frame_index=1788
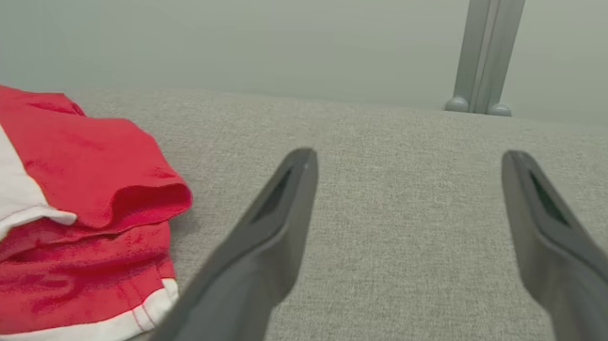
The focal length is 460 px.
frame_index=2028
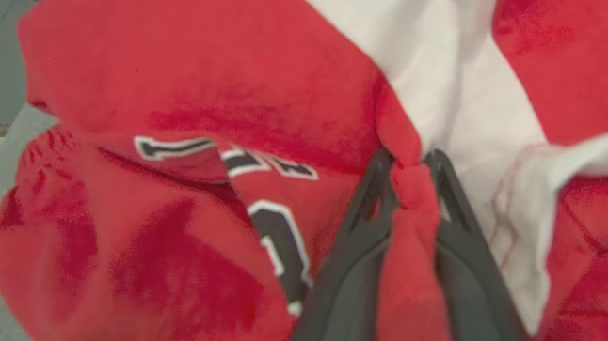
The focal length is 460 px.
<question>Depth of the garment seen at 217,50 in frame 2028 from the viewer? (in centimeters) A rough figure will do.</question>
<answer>Depth: 10cm.</answer>
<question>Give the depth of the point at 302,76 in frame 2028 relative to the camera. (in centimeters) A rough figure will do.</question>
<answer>10cm from the camera.</answer>
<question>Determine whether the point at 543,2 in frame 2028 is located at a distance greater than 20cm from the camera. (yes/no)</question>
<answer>No.</answer>
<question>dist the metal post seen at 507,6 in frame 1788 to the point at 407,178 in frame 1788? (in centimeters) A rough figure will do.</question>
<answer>Around 46cm.</answer>
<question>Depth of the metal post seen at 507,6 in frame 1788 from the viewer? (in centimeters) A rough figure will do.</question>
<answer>Looks like 63cm.</answer>
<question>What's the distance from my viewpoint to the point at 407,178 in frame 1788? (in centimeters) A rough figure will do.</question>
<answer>Roughly 32cm from the viewpoint.</answer>
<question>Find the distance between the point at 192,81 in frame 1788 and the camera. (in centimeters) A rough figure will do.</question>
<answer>I'd estimate 80cm.</answer>
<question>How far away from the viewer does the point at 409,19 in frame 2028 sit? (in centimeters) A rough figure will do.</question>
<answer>Close to 10cm.</answer>
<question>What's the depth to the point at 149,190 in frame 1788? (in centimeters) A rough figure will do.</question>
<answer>Maybe 27cm.</answer>
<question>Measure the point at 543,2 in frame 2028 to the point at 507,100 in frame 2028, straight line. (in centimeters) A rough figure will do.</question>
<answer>I'd say 3cm.</answer>
